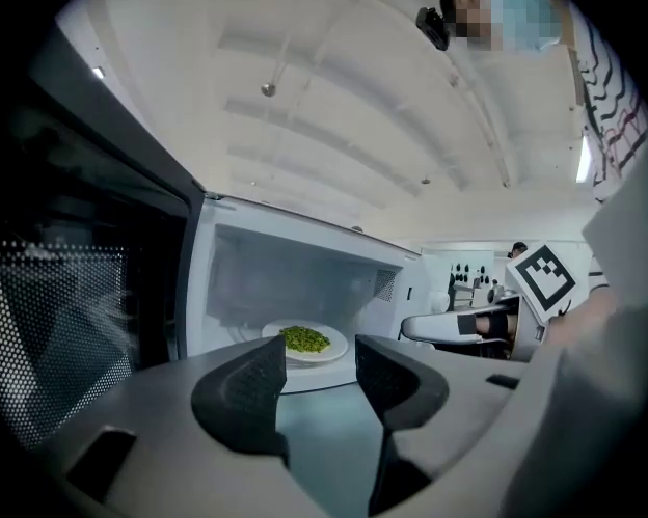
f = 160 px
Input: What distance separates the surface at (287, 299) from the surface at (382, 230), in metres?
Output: 5.82 metres
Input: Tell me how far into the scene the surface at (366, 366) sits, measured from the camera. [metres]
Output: 0.09 metres
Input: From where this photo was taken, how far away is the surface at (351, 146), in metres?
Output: 3.06 metres
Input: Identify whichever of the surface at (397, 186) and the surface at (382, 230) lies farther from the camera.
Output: the surface at (382, 230)
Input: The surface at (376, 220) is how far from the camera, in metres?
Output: 5.77 metres
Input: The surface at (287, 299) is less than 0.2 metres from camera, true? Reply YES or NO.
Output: NO
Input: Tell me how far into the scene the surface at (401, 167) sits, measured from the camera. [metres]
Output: 3.33 metres
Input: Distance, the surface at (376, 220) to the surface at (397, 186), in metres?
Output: 1.80 metres
